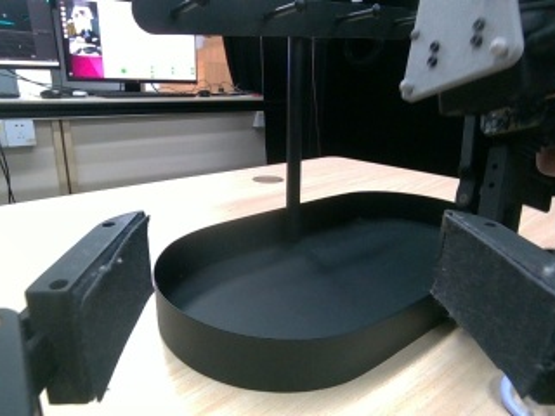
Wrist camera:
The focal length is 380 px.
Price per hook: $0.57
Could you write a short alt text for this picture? A robot gripper's two dark jaws reach toward a black oval tray with an upright post on a light wooden table.
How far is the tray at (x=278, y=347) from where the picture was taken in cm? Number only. 16.8
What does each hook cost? $0.57 per hook
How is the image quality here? The picture is a bit soft and grainy, with a bright tabletop and deep shadows on the dark objects.
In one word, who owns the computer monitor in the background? Unknown
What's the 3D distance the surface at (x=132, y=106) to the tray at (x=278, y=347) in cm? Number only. 130.7
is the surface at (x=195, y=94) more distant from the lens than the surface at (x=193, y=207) Yes.
